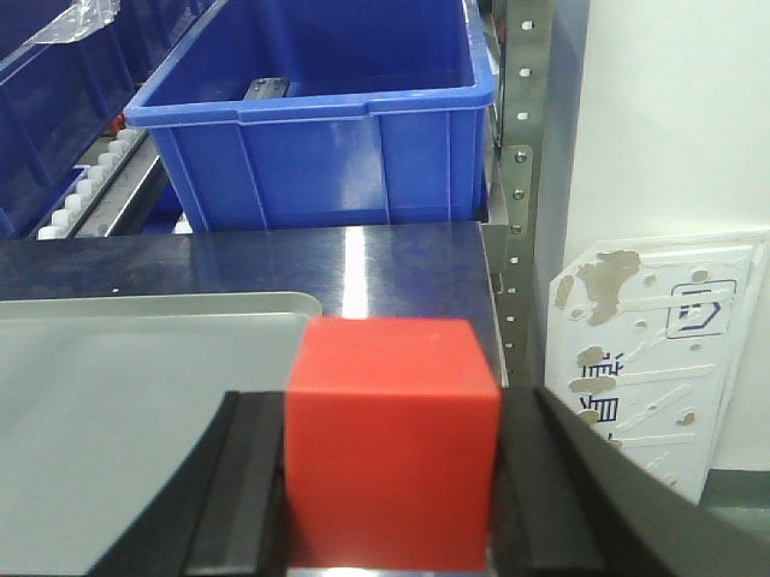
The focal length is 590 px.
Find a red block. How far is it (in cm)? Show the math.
Location: (394, 397)
Endpoints: (286, 440), (494, 446)
Span in the image = sqrt((494 - 286)^2 + (446 - 440)^2) = 208 px
Real span: about 3.1 cm
Depth = focal length * real span / span in the image = 590 * 3.1 / 208 = 8.8 cm
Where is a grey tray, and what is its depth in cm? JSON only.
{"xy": [113, 384], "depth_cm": 43.4}
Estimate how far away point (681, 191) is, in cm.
78.9
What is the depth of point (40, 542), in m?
0.330
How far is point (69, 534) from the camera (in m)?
0.334
